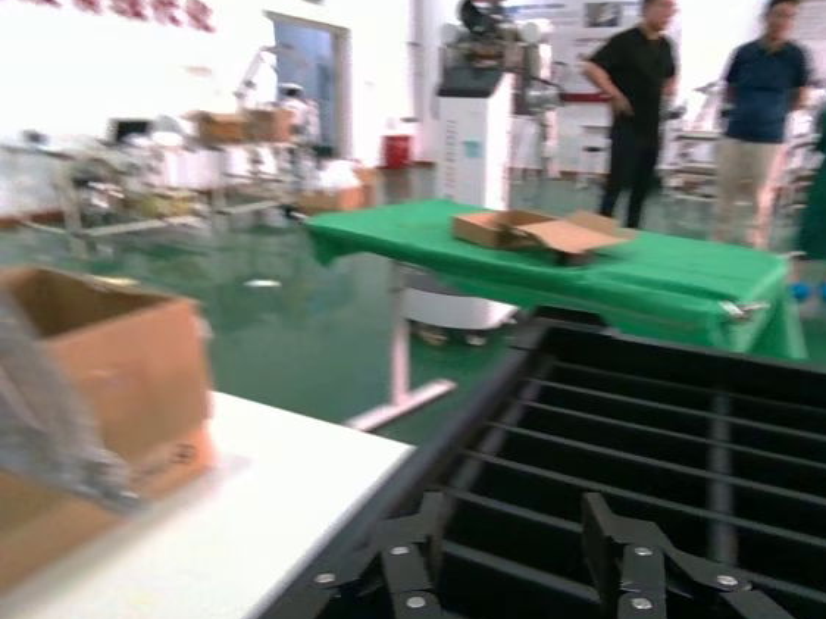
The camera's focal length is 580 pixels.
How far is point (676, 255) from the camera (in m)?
1.360
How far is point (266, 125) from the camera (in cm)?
461.6
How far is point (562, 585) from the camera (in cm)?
25.7
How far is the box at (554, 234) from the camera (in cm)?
144.0
